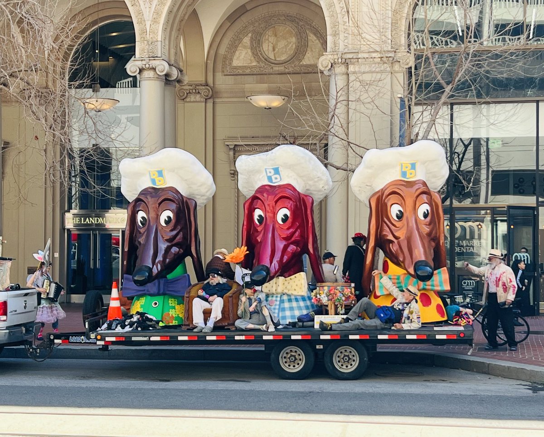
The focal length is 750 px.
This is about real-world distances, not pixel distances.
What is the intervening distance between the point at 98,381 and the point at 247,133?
1266 centimetres

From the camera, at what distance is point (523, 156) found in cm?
1862

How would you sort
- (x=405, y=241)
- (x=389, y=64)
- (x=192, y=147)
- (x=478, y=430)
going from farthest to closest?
(x=192, y=147)
(x=389, y=64)
(x=405, y=241)
(x=478, y=430)

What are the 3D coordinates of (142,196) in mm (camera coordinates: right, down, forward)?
(-1971, -328, 11438)

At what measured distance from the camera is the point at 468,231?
1897 cm

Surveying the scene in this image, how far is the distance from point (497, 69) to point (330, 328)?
33.2 ft

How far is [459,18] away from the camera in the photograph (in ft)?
54.0

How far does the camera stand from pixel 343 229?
55.2 ft

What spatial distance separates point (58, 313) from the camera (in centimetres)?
1409

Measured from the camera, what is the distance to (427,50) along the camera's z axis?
45.0 ft

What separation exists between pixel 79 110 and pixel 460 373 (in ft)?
43.7

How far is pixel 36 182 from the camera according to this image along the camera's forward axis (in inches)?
854

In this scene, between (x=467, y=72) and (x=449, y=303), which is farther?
(x=467, y=72)

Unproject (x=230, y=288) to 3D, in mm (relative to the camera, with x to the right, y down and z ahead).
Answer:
(-614, 1026, 11000)

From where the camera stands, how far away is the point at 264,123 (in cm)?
2181

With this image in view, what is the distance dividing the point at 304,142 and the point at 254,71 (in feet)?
9.20

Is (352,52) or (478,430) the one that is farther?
(352,52)

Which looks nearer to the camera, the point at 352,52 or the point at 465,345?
the point at 465,345

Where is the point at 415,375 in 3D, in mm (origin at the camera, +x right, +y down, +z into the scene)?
(2094, 2286, 10961)

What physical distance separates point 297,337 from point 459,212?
33.1ft

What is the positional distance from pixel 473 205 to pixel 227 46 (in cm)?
853

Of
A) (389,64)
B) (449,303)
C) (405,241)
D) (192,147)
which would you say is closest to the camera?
(405,241)

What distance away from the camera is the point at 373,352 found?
11609 mm
